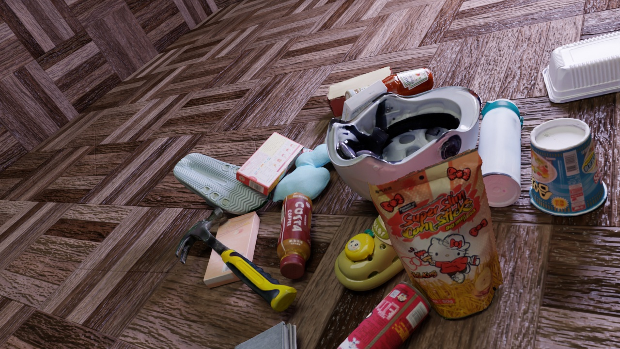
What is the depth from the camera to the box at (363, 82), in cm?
110.0
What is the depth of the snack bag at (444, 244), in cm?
53.7
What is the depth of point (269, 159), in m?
0.930
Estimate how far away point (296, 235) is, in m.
0.753
